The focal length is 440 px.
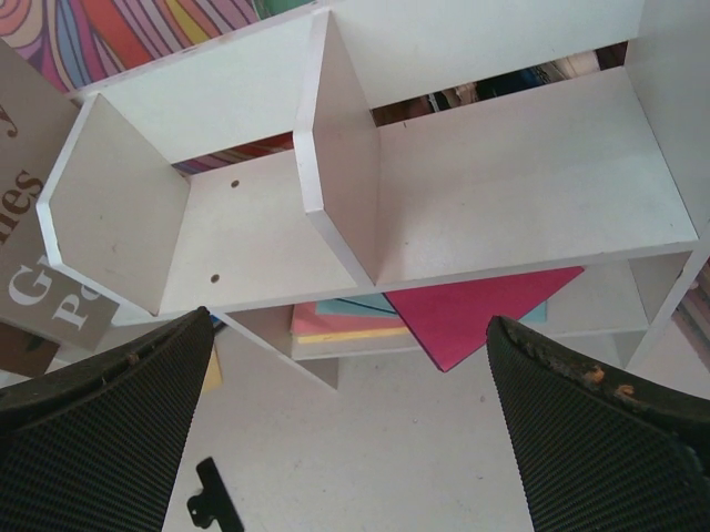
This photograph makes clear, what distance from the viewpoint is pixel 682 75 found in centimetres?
22.6

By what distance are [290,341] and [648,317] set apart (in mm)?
310

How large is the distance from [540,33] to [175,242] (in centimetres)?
31.8

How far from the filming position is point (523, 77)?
0.362 metres

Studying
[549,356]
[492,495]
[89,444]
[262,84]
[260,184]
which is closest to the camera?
[89,444]

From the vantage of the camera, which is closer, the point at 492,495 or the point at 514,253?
the point at 514,253

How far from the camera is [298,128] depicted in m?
0.221

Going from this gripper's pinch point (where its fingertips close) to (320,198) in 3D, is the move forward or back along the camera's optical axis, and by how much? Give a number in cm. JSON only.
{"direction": "forward", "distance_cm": 6.9}

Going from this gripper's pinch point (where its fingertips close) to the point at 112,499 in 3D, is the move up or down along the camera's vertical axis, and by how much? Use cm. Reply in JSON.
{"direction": "down", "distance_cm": 3.0}

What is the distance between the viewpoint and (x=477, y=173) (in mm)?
306

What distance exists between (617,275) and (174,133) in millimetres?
387

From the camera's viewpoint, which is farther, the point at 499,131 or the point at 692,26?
the point at 499,131

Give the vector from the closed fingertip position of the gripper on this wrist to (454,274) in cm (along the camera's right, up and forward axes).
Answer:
(6.5, 1.5, 12.8)

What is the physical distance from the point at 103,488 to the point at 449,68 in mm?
303

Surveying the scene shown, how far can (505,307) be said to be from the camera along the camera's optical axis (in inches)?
14.69

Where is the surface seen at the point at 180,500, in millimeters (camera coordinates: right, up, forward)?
(-213, -282, 535)

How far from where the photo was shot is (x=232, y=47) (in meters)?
0.290

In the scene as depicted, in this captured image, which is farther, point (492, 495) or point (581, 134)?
point (492, 495)

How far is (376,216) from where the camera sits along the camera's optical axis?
0.313m

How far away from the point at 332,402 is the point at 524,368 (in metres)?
0.437

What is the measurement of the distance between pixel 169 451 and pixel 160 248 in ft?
0.919

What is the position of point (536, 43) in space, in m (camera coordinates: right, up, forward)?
(0.118, 0.148, 0.283)

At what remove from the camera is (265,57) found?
29.4 cm

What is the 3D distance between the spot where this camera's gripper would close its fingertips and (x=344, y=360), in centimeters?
41.1

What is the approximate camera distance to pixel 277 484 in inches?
19.84

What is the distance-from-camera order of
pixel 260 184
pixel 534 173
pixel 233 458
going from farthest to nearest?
pixel 233 458, pixel 260 184, pixel 534 173

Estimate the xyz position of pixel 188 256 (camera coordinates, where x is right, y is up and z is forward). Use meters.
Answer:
(-0.140, 0.012, 0.369)
